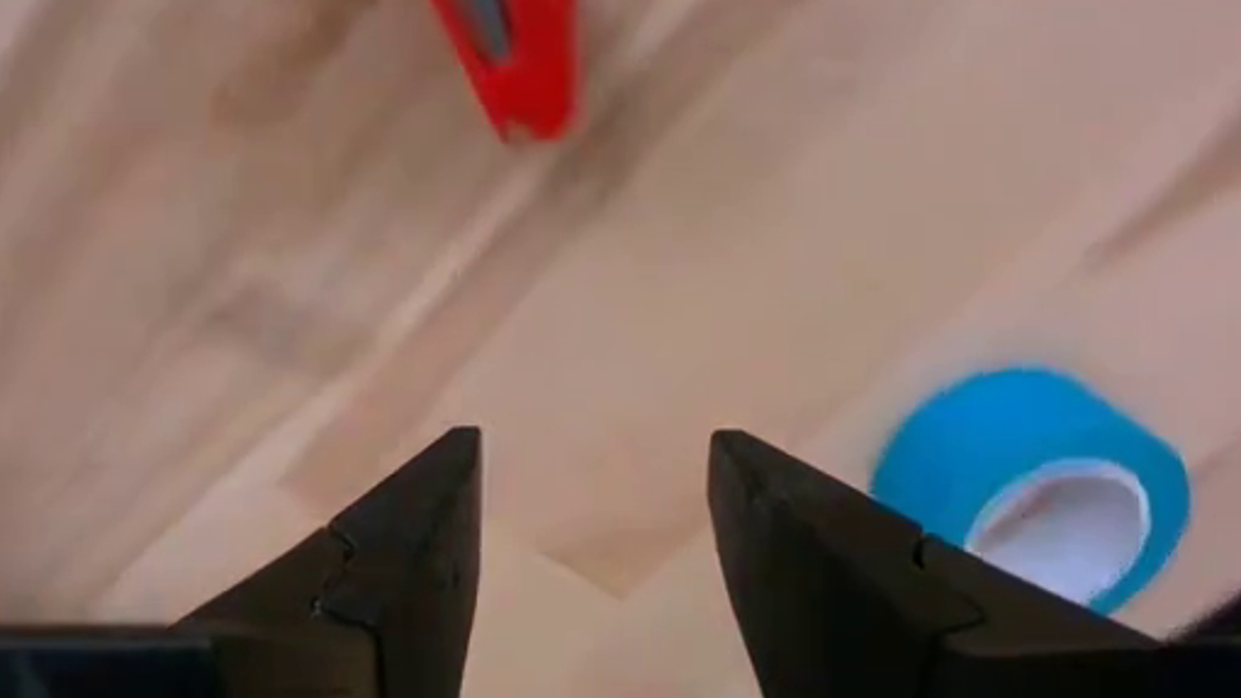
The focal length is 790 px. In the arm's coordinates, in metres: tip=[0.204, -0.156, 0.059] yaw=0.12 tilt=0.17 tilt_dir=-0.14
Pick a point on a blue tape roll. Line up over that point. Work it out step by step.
Blue tape roll: at (1030, 482)
Going straight down, the gripper lands at: (520, 313)
Error right in the picture ~ 0.104 m
Error up in the picture ~ -0.033 m
Picture right, in the arm's axes = (cos(yaw), sin(yaw)) = (cos(0.12), sin(0.12)) = (0.993, 0.120)
Picture up, in the arm's axes = (-sin(yaw), cos(yaw)) = (-0.120, 0.993)
Move = error right * picture right + error up * picture up = 0.104 * (0.993, 0.120) + (-0.033) * (-0.120, 0.993) = (0.107, -0.020) m
New position = tip + move = (0.204, -0.156) + (0.107, -0.020) = (0.311, -0.176) m
Length of the move = sqrt(0.107**2 + (-0.020)**2) = 0.109 m
Lined up already (within 0.02 m)? 0.109 >= 0.02, so no
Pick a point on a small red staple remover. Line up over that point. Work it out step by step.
Small red staple remover: at (504, 6)
Going straight down, the gripper lands at: (520, 313)
Error right in the picture ~ -0.004 m
Error up in the picture ~ 0.061 m
Picture right, in the arm's axes = (cos(yaw), sin(yaw)) = (cos(0.12), sin(0.12)) = (0.993, 0.120)
Picture up, in the arm's axes = (-sin(yaw), cos(yaw)) = (-0.120, 0.993)
Move = error right * picture right + error up * picture up = -0.004 * (0.993, 0.120) + 0.061 * (-0.120, 0.993) = (-0.011, 0.060) m
New position = tip + move = (0.204, -0.156) + (-0.011, 0.060) = (0.193, -0.096) m
Length of the move = sqrt((-0.011)**2 + 0.060**2) = 0.061 m
Lined up already (within 0.02 m)? 0.061 >= 0.02, so no
